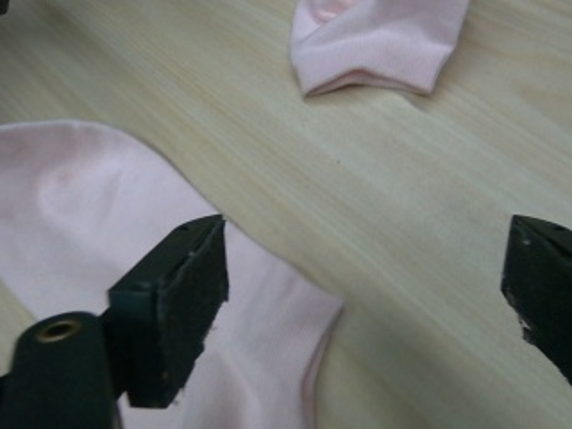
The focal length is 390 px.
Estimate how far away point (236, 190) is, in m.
0.17
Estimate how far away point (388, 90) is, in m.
0.18
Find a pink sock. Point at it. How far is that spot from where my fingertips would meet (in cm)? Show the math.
Where the fingertips would meet: at (362, 236), depth ≈ 11.2 cm
Pink sock: at (365, 42), depth ≈ 17.7 cm
Forward = object depth − fingertip depth = 17.7 − 11.2 = 6.5 cm
Right of the fingertips ≈ 0.7 cm
Down from the fingertips ≈ -8.5 cm
Straight-line distance = √(forward² + right² + down²) = √(6.5² + 0.7² + (-8.5)²) = 10.7 cm
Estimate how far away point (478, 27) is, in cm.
18.9
